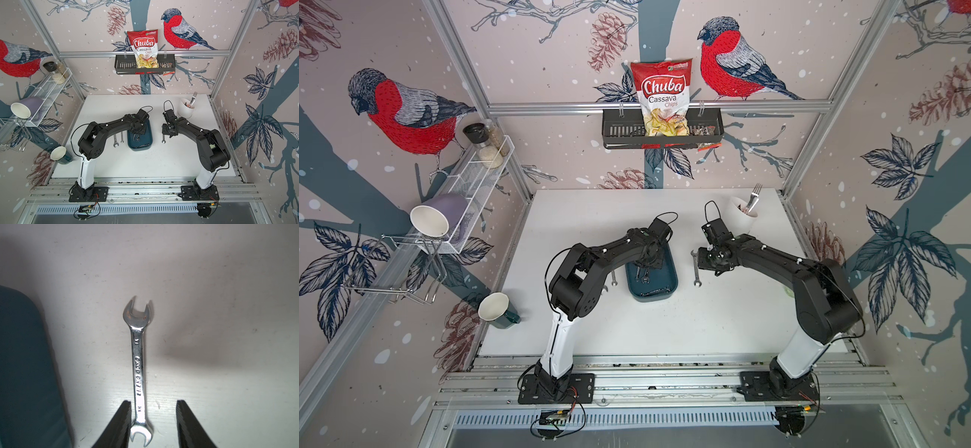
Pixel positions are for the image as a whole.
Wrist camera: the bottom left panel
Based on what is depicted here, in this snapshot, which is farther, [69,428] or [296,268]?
[69,428]

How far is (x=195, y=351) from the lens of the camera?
0.412 ft

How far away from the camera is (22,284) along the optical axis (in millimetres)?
151

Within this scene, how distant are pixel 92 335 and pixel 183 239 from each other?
5.15 inches

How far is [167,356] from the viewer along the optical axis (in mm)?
131

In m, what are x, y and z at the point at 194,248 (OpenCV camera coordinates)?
(0.043, -0.077, 0.118)

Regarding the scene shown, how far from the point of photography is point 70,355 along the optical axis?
0.149 meters

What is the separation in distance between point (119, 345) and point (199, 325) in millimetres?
86

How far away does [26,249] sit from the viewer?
5.81 inches

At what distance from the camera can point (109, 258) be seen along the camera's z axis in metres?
0.132

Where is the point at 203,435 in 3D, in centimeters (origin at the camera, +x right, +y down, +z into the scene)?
(2.7, 4.6, 6.1)

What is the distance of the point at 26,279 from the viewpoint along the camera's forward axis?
15.0cm

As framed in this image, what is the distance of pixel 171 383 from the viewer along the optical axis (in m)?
0.133

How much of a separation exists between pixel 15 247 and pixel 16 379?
144 millimetres

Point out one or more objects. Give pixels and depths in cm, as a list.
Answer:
- white table [224, 282]: 11.6 cm
- table wrench [138, 363]: 13.3 cm

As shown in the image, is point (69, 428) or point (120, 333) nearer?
point (120, 333)
